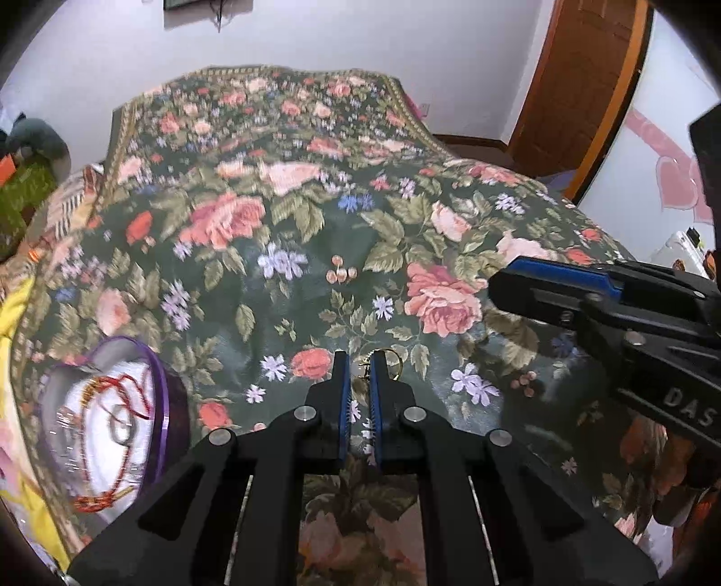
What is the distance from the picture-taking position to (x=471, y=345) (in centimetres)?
15.6

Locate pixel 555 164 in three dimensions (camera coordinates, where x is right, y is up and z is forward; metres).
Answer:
(1.338, 0.871, 1.418)

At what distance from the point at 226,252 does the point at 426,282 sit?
5.08 inches

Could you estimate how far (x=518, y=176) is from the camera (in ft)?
0.82

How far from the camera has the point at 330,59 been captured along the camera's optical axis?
103.0cm

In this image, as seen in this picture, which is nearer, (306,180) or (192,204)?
(192,204)

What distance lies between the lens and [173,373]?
0.400 feet

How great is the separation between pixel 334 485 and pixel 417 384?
0.07 m

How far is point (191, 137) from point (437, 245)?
0.50m

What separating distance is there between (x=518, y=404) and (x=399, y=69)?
169.1 centimetres

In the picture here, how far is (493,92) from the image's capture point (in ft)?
4.71

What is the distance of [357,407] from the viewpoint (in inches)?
5.28

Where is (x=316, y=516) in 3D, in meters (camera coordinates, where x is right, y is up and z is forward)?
(-0.022, -0.107, 0.097)

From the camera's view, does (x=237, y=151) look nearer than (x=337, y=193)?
No

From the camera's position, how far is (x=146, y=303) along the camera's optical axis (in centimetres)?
14.0

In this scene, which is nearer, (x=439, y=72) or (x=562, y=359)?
(x=562, y=359)

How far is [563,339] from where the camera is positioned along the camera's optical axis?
0.13m
